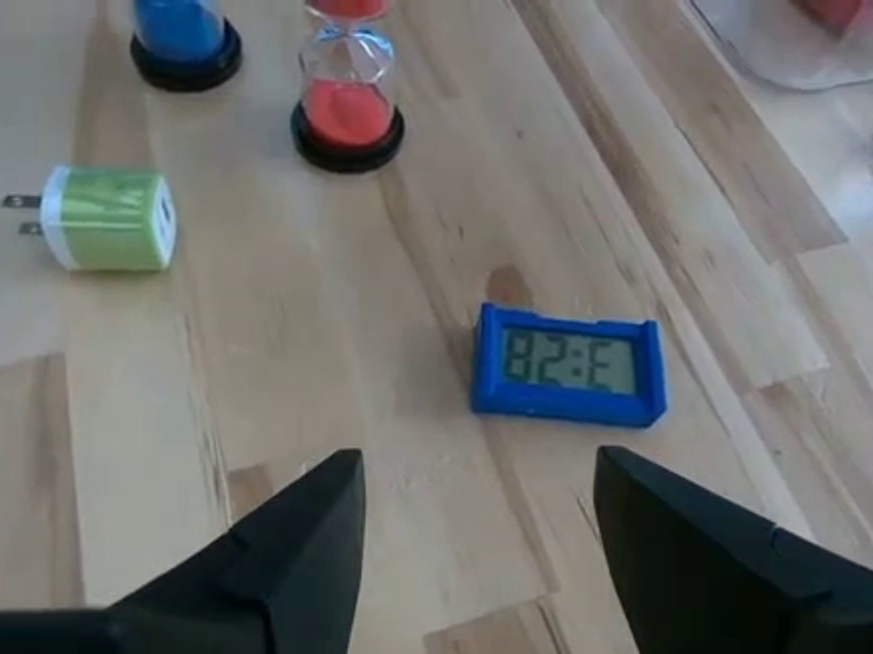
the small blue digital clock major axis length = 2.5 inches
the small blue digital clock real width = 1.4 inches
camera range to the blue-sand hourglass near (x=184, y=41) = 10.3 inches
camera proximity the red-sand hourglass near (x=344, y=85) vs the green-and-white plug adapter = the green-and-white plug adapter
